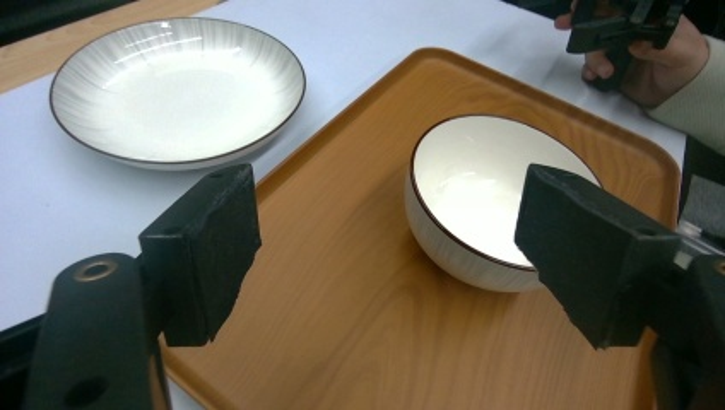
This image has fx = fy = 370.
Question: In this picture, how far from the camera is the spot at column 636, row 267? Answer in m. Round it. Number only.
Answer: 0.07

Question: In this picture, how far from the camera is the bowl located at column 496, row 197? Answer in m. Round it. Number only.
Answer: 0.26

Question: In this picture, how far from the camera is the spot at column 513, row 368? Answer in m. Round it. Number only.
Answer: 0.21

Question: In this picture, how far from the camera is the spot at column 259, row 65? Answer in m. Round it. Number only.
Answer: 0.33

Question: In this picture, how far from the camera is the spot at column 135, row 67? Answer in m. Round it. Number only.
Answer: 0.31

